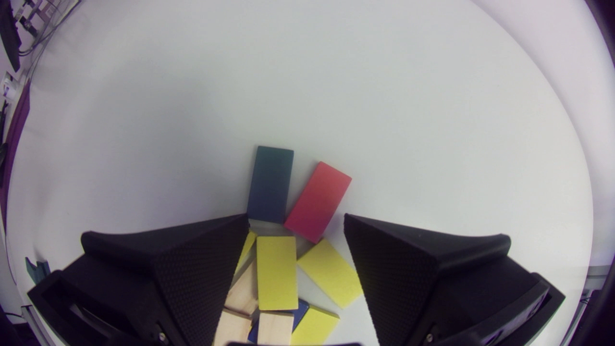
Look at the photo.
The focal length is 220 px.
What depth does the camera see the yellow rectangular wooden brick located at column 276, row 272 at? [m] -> 0.107 m
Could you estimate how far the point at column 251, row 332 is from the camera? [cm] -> 10.0 cm
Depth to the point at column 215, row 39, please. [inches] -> 5.9 in
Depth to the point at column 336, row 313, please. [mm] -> 109 mm
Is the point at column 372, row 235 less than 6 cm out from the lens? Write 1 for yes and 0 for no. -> 0
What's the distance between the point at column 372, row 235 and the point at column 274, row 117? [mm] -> 90 mm
